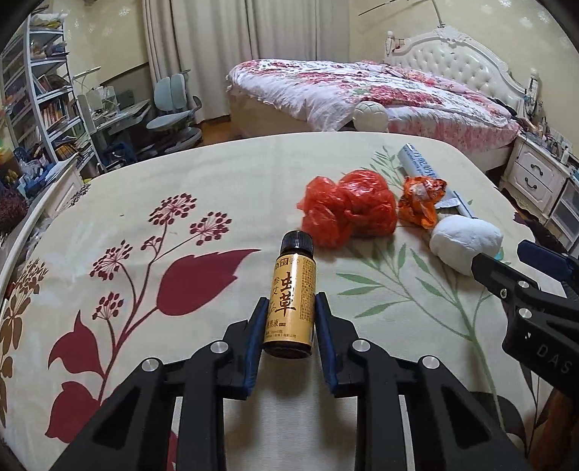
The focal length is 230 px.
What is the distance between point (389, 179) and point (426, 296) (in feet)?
0.493

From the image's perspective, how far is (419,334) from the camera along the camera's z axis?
118mm

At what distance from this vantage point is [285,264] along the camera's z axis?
0.397 feet

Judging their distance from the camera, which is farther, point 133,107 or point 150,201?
point 133,107

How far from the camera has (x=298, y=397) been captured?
0.331 ft

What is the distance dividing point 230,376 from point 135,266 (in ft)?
0.523

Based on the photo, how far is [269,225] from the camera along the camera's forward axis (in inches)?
7.72

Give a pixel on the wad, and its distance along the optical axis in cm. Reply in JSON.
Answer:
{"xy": [463, 240], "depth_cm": 13.0}

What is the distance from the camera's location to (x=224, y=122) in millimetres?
2488

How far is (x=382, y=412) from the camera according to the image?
0.144 ft

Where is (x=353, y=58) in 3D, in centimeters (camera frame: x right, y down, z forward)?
(89.6, -249.4, 247.3)

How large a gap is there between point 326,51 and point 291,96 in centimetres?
255.6

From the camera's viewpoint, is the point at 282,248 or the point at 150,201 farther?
the point at 150,201

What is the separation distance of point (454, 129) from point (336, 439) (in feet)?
3.382

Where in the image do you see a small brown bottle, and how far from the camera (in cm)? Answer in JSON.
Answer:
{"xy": [290, 294], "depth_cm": 10.6}

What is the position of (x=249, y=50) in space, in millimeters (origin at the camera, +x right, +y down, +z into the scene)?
(-457, -2147, 2019)

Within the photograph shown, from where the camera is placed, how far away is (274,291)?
0.112 meters

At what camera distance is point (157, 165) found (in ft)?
1.064

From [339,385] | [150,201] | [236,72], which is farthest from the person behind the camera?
[236,72]
